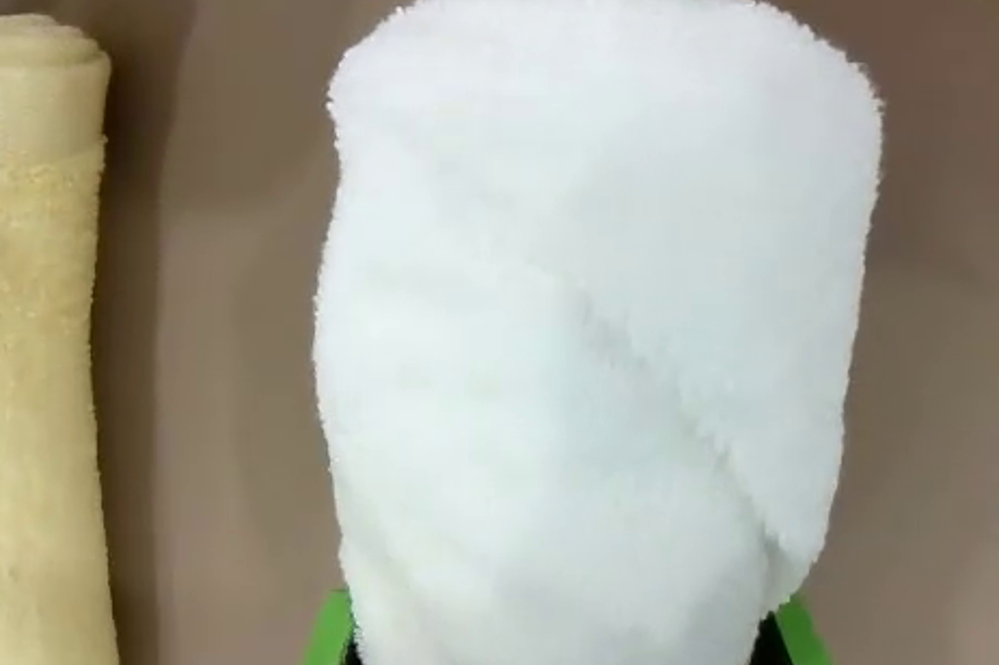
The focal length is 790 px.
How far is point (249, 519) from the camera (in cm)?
18.7
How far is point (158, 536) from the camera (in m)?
0.192
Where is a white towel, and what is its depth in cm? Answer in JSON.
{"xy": [594, 253], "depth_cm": 8.1}
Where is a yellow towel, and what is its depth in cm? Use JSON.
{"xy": [14, 609], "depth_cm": 13.9}
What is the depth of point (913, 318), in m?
0.159
